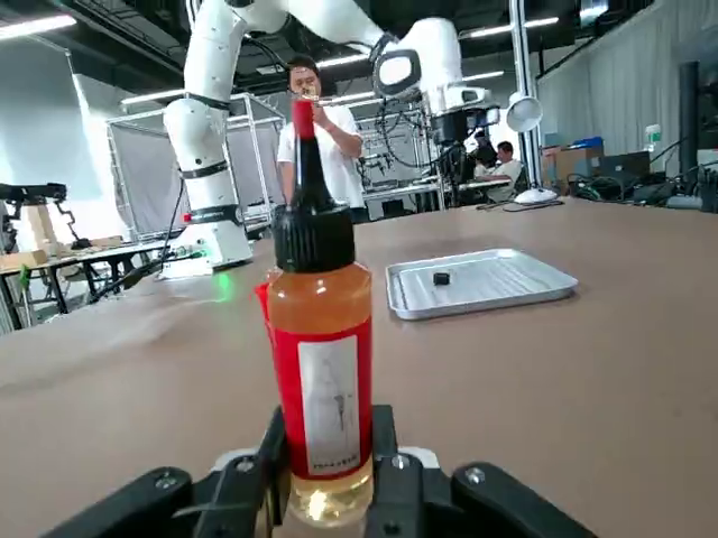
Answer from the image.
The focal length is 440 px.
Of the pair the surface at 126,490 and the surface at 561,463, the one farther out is the surface at 561,463.
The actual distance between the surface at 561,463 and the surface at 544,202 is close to 1289 mm.
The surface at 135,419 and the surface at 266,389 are 99 mm apart.
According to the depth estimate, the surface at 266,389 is 343 mm from the camera.
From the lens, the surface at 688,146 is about 1174 mm away.
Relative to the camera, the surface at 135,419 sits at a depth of 327 mm.
